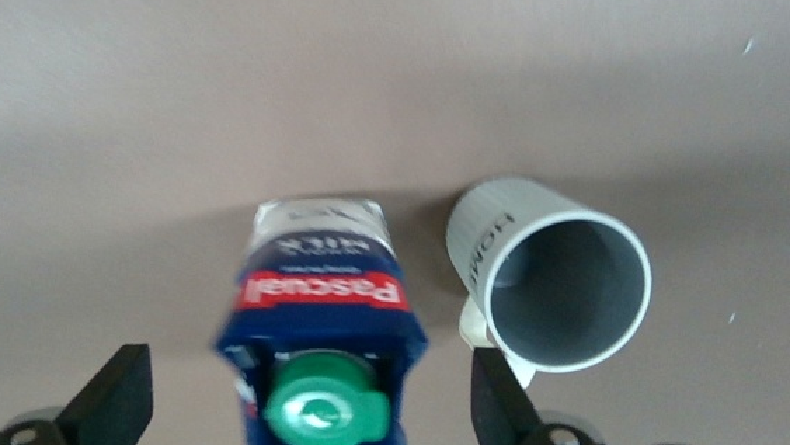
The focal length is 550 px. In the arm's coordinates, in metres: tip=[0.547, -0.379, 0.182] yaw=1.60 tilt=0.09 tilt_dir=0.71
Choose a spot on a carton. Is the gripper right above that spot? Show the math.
Carton: at (320, 371)
Spot straight below the gripper: (311, 378)
Offset right in the image ≈ 0.003 m
Offset up in the image ≈ 0.006 m
Image right, in the arm's axes = (cos(yaw), sin(yaw)) = (cos(1.60), sin(1.60)) = (-0.029, 1.000)
Image up, in the arm's axes = (-sin(yaw), cos(yaw)) = (-1.000, -0.029)
Move = offset right × image right + offset up × image up = 0.003 × (-0.029, 1.000) + 0.006 × (-1.000, -0.029) = (-0.006, 0.003) m
New position = tip + move = (0.547, -0.379) + (-0.006, 0.003) = (0.541, -0.376) m
Distance to move = √((-0.006)² + 0.003²) = 0.007 m
Lined up (within 0.02 m)? 0.007 < 0.02, so yes
